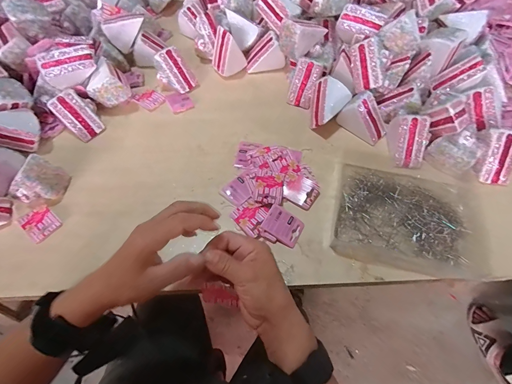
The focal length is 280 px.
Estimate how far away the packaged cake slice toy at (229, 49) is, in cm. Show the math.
Endpoints: (218, 26), (244, 68)
Real size ≈ 10.7 cm
Size in the image = √((244 - 218)² + (68 - 26)²) = 49 px
Depth = focal length · real size / size in the image = 280 · 10.7 / 49 = 61.1 cm
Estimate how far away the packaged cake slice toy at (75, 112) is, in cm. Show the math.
Endpoints: (58, 94), (98, 135)
Real size ≈ 10.5 cm
Size in the image = √((98 - 58)² + (135 - 94)²) = 57 px
Depth = focal length · real size / size in the image = 280 · 10.5 / 57 = 51.6 cm
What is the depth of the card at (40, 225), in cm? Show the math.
Endpoints: (26, 234), (53, 212)
Real size ≈ 5.4 cm
Size in the image = √((53 - 26)² + (234 - 212)²) = 35 px
Depth = focal length · real size / size in the image = 280 · 5.4 / 35 = 43.2 cm
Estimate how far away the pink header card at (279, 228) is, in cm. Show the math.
Endpoints: (266, 215), (299, 236)
Real size ≈ 6.2 cm
Size in the image = √((299 - 266)² + (236 - 215)²) = 39 px
Depth = focal length · real size / size in the image = 280 · 6.2 / 39 = 44.5 cm
